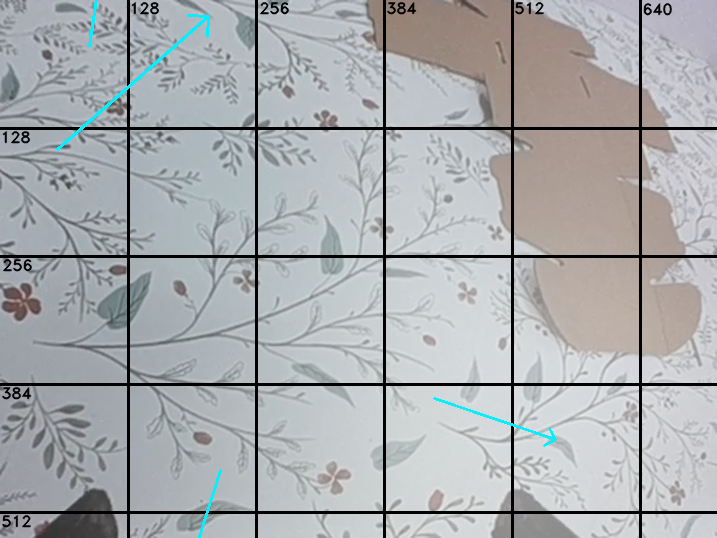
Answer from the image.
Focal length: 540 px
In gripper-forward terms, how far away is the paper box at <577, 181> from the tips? 31.2 centimeters
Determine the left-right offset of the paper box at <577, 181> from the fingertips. right 21.5 centimeters
